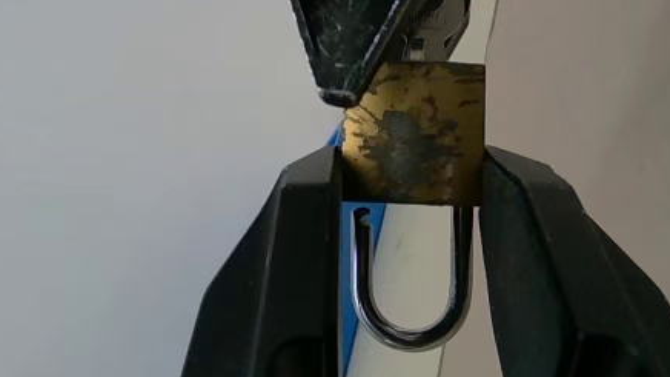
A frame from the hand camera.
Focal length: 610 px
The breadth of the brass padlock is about 1in.
